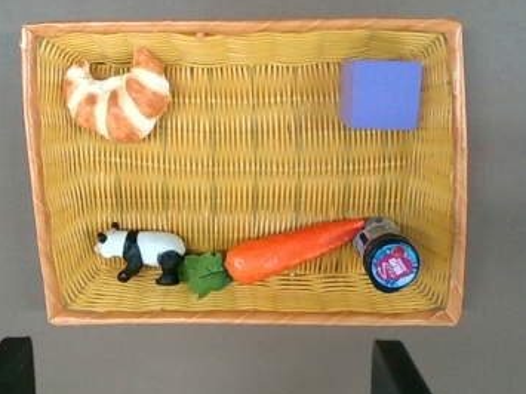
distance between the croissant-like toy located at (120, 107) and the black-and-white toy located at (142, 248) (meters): 0.141
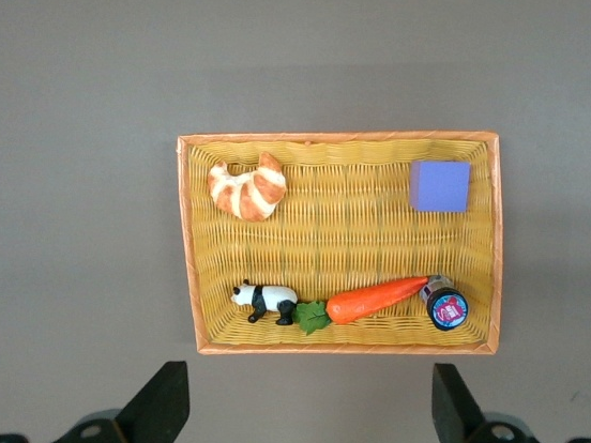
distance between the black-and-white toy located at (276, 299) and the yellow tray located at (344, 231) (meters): 0.130
